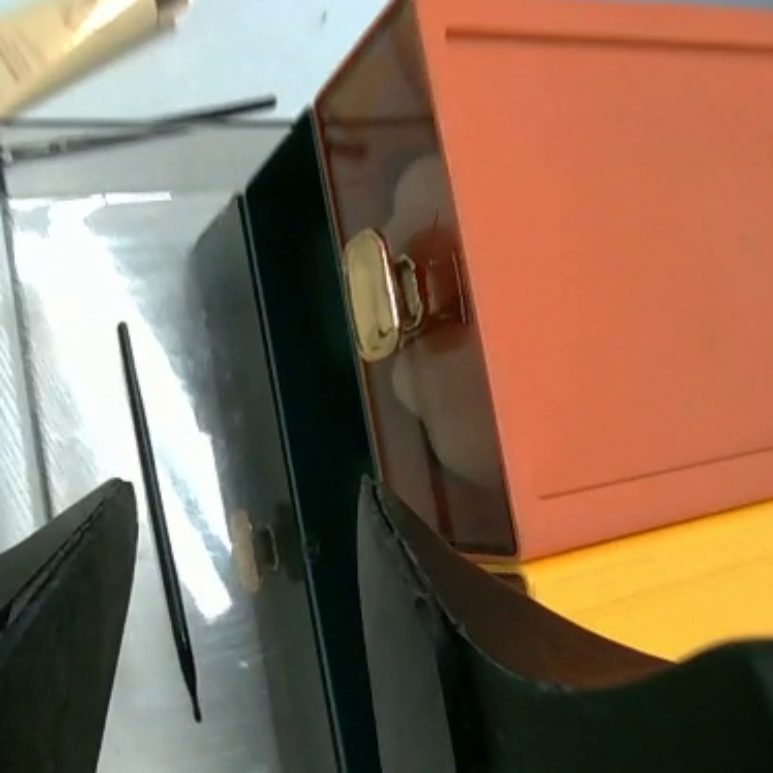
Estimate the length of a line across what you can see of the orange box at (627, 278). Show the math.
Physical span ≈ 16.6 cm
Endpoints: (627, 3), (627, 534)
Apparent span = 534 - 3 = 531 px
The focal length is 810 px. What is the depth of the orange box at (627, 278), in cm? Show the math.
Depth = focal length × physical span / apparent span = 810 × 16.6 / 531 = 25.3 cm
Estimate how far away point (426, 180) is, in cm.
23.3
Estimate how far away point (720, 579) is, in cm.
23.8
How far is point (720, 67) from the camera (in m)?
0.267
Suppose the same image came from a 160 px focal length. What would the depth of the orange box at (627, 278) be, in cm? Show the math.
Depth = focal length × physical span / apparent span = 160 × 16.6 / 531 = 5.0 cm
